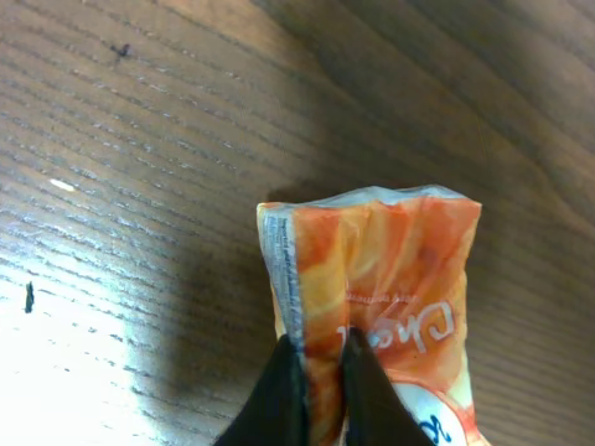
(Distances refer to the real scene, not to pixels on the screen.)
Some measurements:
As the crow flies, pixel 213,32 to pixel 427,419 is 11 cm.
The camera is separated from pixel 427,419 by 10 cm.
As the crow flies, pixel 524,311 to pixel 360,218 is 8 cm.
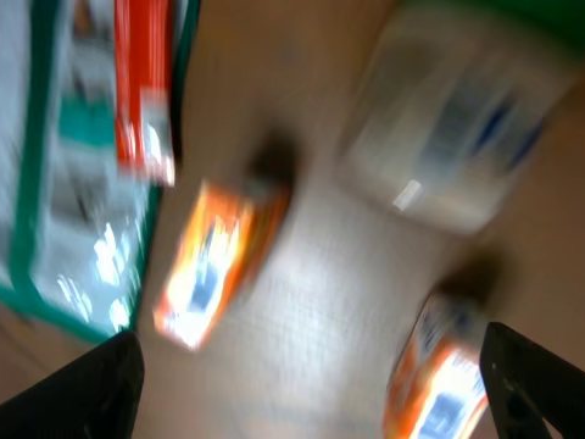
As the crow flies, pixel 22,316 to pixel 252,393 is 18 cm.
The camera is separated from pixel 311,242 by 21 cm.
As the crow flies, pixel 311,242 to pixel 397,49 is 11 cm.
